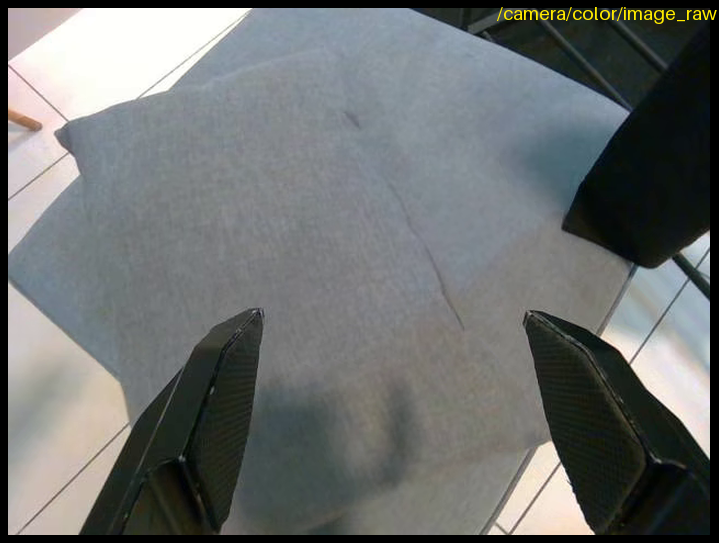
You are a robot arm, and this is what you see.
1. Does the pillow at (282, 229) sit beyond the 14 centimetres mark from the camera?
Yes.
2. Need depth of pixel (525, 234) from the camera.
37.4 centimetres.
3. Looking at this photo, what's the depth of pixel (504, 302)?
34.4 centimetres.
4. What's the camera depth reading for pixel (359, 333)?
30.6 centimetres.
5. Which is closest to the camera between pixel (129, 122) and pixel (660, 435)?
Pixel (660, 435).
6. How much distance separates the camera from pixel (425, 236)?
36.1 centimetres.
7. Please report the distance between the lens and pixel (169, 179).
34.5 centimetres.
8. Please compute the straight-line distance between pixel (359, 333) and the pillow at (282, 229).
9.4 centimetres.
